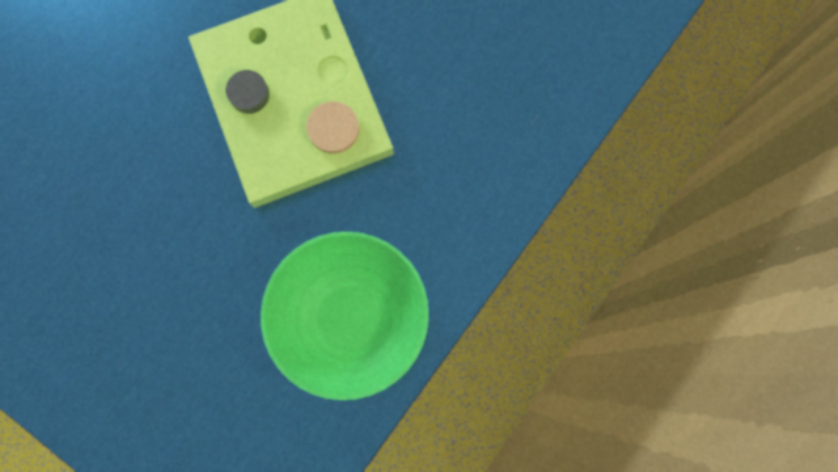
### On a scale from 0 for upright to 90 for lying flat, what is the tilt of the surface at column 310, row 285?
47°

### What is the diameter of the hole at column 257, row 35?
0.019 m

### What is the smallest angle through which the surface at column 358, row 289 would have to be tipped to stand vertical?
85°

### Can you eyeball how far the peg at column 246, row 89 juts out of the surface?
0.015 m

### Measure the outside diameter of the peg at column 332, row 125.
0.051 m

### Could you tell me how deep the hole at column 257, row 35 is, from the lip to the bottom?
0.018 m

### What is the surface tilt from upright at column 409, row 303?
34°

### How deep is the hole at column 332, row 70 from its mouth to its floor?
0.004 m

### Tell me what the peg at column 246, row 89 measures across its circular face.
0.041 m

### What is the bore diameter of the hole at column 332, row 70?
0.031 m

